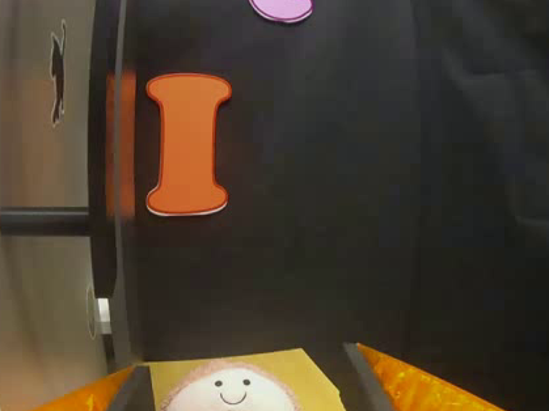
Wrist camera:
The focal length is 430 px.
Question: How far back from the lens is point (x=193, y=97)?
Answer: Approx. 84.0 centimetres

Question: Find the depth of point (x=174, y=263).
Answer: Approx. 88.4 centimetres

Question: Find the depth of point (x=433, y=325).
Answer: Approx. 100.6 centimetres

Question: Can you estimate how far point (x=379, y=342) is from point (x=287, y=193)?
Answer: Approx. 53.6 centimetres

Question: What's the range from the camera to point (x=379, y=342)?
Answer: Approx. 106.0 centimetres

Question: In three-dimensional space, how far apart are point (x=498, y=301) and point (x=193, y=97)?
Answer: Approx. 86.0 centimetres

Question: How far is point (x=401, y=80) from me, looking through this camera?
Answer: Approx. 98.5 centimetres

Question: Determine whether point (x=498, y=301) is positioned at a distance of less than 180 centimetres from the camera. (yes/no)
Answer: Yes

